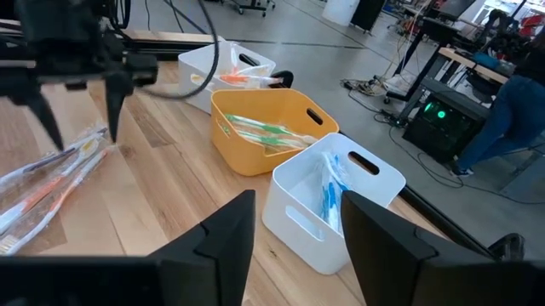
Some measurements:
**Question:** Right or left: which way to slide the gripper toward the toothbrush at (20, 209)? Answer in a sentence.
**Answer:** With the gripper as reference, the toothbrush at (20, 209) sits to the left.

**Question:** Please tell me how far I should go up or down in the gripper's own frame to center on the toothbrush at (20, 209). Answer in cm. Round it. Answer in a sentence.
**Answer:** The gripper's vertical error to the toothbrush at (20, 209), expressed in its own frame, is 10 centimeters down.

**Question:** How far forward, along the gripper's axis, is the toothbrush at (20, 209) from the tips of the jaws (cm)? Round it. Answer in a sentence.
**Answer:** Along the tool axis, the toothbrush at (20, 209) sits beyond the tool tip by 15 centimeters.

